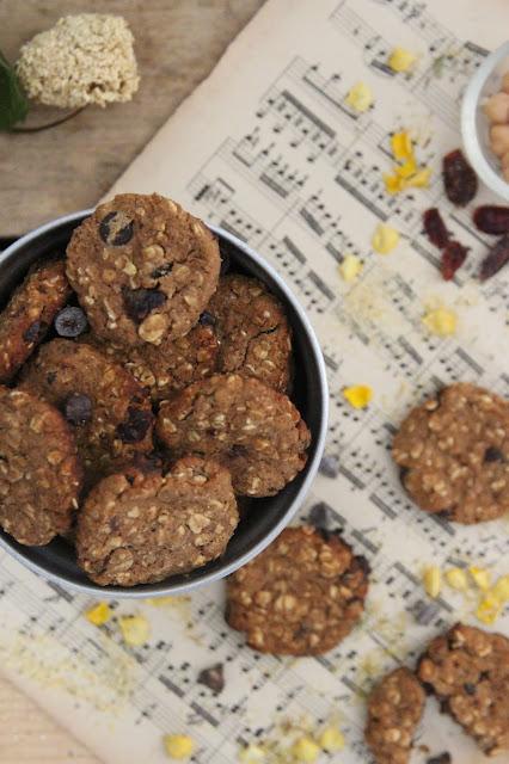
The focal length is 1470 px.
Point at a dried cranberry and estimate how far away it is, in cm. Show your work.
Pixel: (459, 178)
Endpoints: (453, 152), (464, 205)
Apparent size = √((464 - 453)² + (205 - 152)²) = 54 px
Physical size ≈ 1.9 cm
Depth = focal length × physical size / apparent size = 1470 × 1.9 / 54 = 51.7 cm
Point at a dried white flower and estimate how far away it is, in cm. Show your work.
Pixel: (80, 62)
Endpoints: (18, 73), (133, 53)
Apparent size = √((133 - 18)² + (73 - 53)²) = 117 px
Physical size ≈ 3.9 cm
Depth = focal length × physical size / apparent size = 1470 × 3.9 / 117 = 49.0 cm
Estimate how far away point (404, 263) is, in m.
0.522
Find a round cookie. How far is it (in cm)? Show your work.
Pixel: (155, 523)
Endpoints: (78, 553), (233, 494)
Apparent size = √((233 - 78)² + (553 - 494)²) = 166 px
Physical size ≈ 4.9 cm
Depth = focal length × physical size / apparent size = 1470 × 4.9 / 166 = 43.4 cm
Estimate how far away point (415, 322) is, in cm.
52.3
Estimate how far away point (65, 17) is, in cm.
50.4
